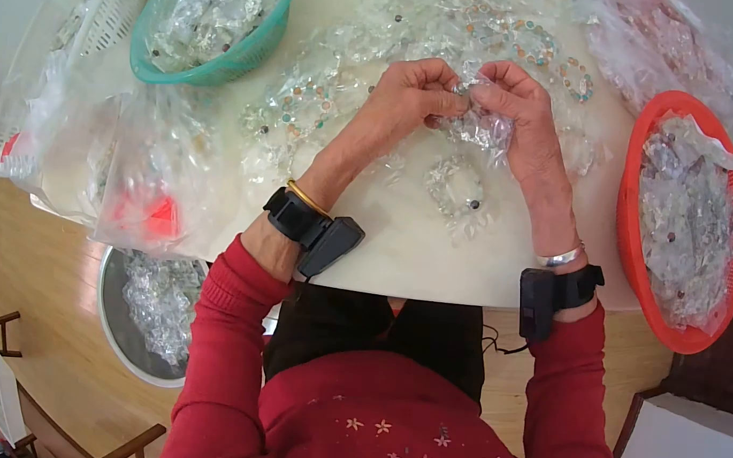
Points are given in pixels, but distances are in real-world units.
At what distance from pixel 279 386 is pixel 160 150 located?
336 millimetres

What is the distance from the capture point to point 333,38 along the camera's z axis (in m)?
0.357

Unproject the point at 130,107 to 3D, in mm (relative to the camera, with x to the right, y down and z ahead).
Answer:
(-275, -137, 291)

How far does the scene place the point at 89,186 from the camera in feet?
1.158

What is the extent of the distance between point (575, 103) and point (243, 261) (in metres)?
0.419

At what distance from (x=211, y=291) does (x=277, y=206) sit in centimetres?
10.6

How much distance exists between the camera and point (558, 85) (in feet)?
1.073

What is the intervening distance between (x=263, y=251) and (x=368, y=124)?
0.487ft

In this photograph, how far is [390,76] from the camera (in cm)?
26.4

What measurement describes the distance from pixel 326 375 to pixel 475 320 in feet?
1.024

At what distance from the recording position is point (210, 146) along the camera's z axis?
36.2 cm

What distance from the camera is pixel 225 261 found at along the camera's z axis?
0.958 ft

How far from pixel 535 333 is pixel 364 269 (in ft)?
0.622

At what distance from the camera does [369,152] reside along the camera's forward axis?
28.3cm

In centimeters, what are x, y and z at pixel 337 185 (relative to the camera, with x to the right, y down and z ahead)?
(-2.6, -3.9, 29.5)

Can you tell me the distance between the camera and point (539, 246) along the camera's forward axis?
0.965ft

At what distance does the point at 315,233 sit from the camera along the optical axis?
31.2cm

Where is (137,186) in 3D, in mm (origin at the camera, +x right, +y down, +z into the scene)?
(-297, -49, 349)
